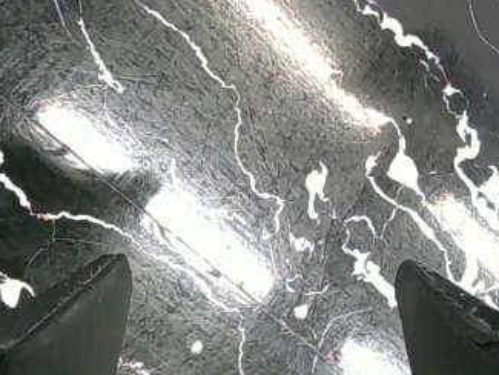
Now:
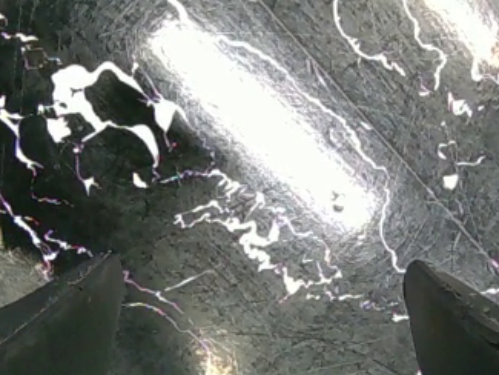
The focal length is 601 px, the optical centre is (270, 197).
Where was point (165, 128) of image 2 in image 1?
[12, 306]
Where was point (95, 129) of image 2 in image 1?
out of view
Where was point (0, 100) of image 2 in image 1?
out of view
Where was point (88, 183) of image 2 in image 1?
out of view
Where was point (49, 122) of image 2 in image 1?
out of view
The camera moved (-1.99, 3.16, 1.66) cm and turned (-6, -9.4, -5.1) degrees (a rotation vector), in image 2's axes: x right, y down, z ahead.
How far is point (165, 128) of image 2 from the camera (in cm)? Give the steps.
Match in image 1: (12, 306)
Lens distortion: small
Without the rotation = (12, 306) rotated by (6, 9.4, 5.1) degrees = (119, 220)
Shift in y = 220 - 128 = 92 px
Pixels from centre = 220 - 197 = 23 px
Depth = (focal length * move down - pixels from centre * move ahead) / shift = (601 * 3.16 - 23 * 1.66) / 92 = (1899.16 - 38.18) / 92 = 1860.98 / 92 = 20.2 cm
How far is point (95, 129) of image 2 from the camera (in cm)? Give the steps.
Match in image 1: out of view, so can't triangulate
Depth by eye ~ 19.3 cm
